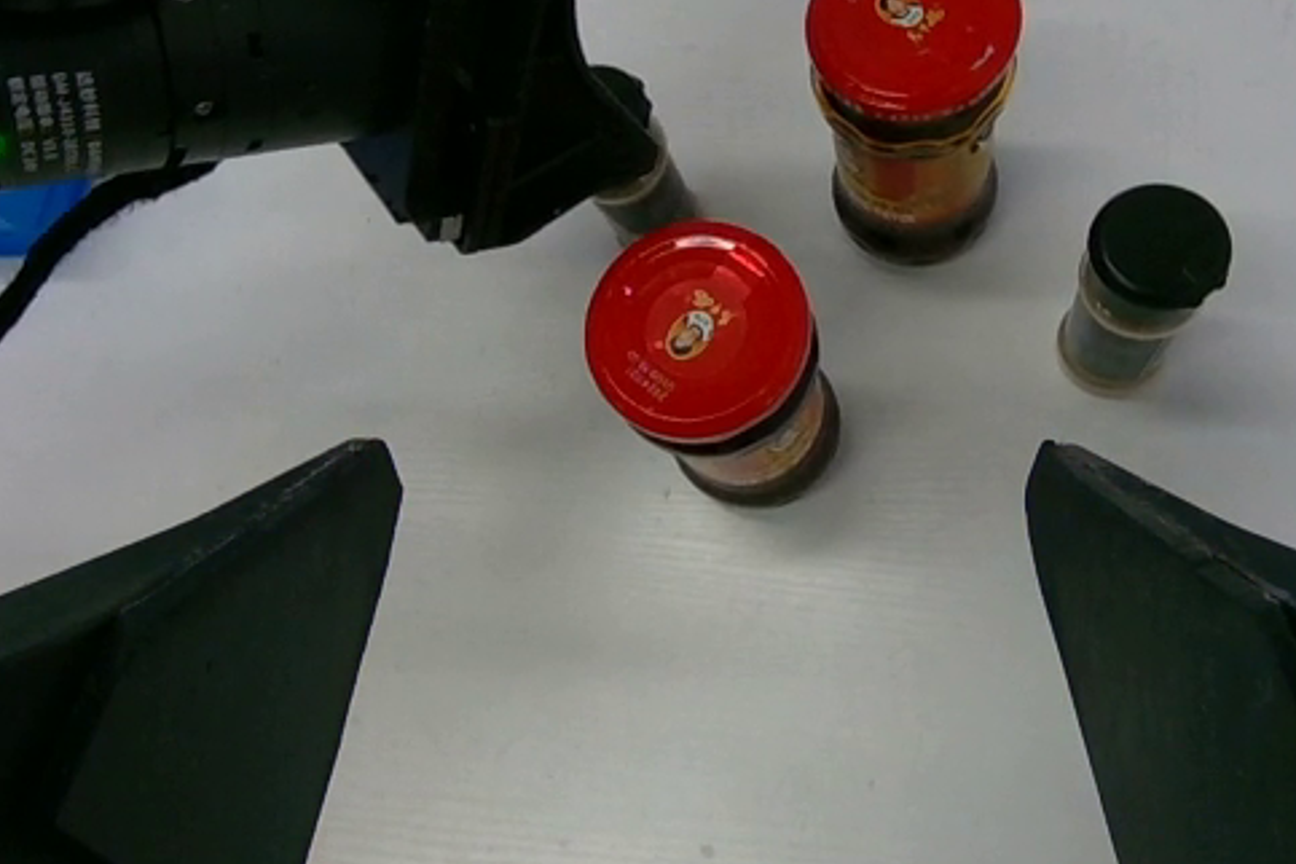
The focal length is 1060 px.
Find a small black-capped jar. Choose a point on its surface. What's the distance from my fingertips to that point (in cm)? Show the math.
Where the fingertips would meet: at (704, 463), depth ≈ 14.9 cm
Small black-capped jar: at (1157, 258), depth ≈ 31.2 cm
Forward = object depth - fingertip depth = 31.2 - 14.9 = 16.3 cm
Right of the fingertips ≈ 13.4 cm
Down from the fingertips ≈ -3.7 cm
Distance = sqrt(forward^2 + right^2 + down^2) = sqrt(16.3^2 + 13.4^2 + (-3.7)^2) = 21.4 cm
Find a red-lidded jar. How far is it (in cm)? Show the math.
Position in the image: (704, 344)
Opposite edges: (648, 438), (802, 284)
Span in pixels = sqrt((802 - 648)^2 + (438 - 284)^2) = 218 px
Actual span ≈ 6.1 cm
Depth = focal length * actual span / span in pixels = 1060 * 6.1 / 218 = 29.7 cm
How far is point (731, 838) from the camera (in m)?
0.375
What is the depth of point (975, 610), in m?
0.385
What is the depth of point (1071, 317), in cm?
38.2
